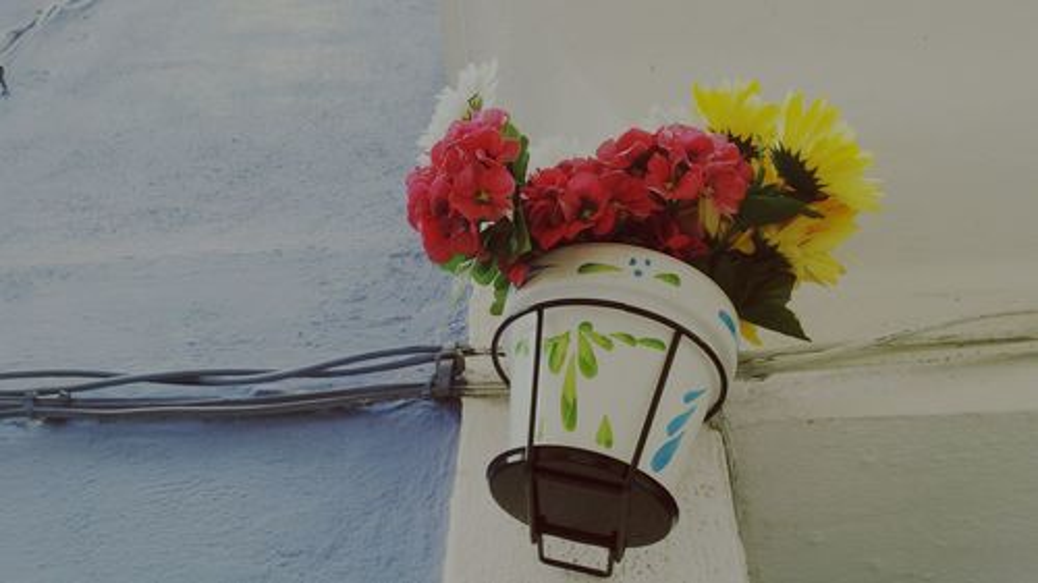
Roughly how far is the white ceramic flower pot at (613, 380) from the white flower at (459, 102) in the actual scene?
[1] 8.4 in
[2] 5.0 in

[1] 8.4 in

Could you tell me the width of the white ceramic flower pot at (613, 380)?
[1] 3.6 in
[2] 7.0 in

[2] 7.0 in

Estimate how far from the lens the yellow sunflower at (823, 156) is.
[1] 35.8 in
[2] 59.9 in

[1] 35.8 in

